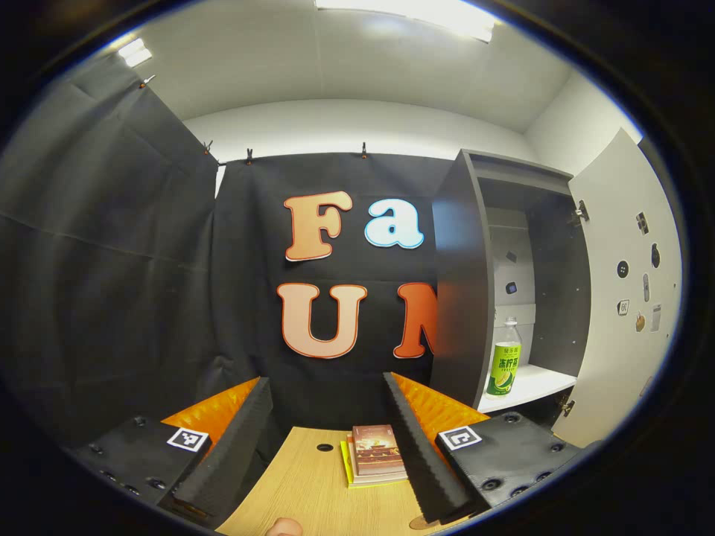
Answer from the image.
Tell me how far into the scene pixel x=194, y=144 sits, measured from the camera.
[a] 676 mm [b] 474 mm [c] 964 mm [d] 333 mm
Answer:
[a] 676 mm
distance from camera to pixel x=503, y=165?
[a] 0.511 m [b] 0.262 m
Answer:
[a] 0.511 m
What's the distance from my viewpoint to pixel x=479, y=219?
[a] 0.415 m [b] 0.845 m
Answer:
[a] 0.415 m
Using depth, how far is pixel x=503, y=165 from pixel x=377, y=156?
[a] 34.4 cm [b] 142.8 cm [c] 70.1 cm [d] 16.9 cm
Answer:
[c] 70.1 cm
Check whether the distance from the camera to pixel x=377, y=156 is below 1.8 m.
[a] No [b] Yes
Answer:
[b] Yes
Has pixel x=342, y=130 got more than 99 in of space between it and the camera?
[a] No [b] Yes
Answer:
[a] No
